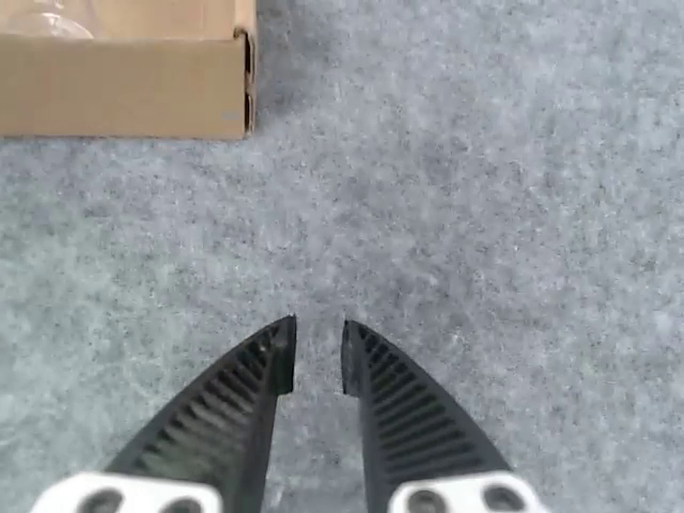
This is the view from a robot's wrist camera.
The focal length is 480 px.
The surface at (66, 295) has a depth from the camera of 14.6 cm.
The surface at (158, 368) has a depth from the camera of 14.6 cm.
The real-world distance between the surface at (86, 383) and the surface at (66, 295) is approximately 2.7 cm.
Relative to the camera, the surface at (179, 320) sits at a depth of 15.0 cm.
From the viewpoint of this photo, the surface at (313, 391) is 15.1 cm away.
